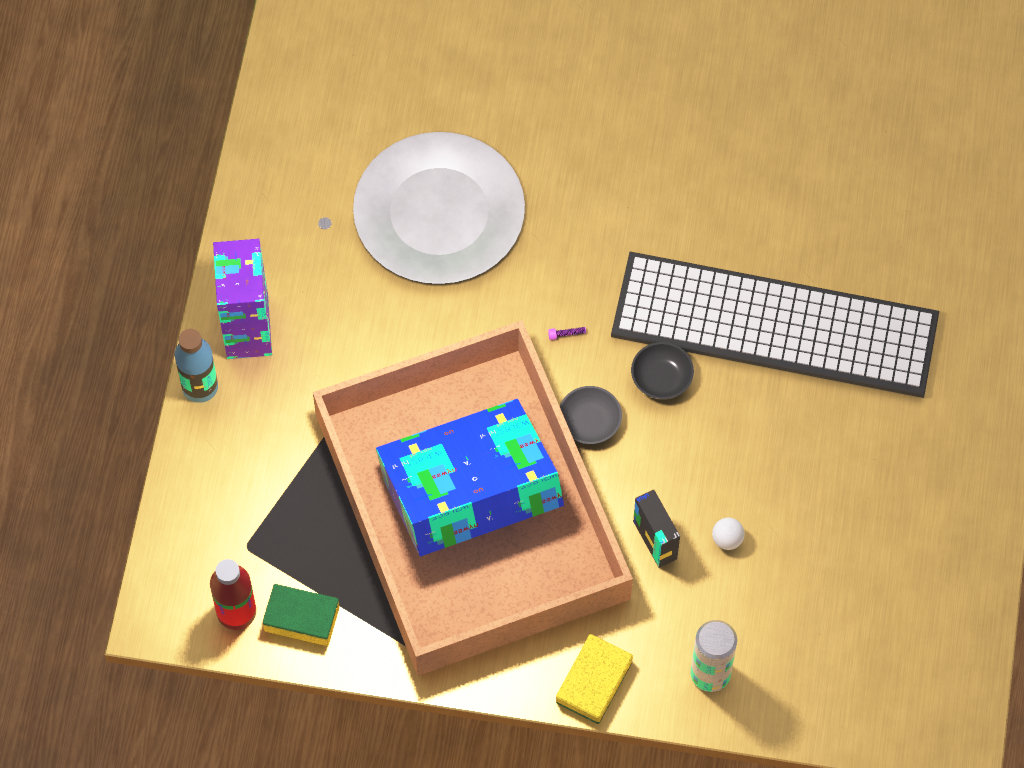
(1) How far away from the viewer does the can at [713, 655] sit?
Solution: 399 cm
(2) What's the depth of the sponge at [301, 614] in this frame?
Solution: 412 cm
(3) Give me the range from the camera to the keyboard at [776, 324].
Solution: 431 cm
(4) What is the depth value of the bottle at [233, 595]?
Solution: 404 cm
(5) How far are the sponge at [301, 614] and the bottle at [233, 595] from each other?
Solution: 11 cm
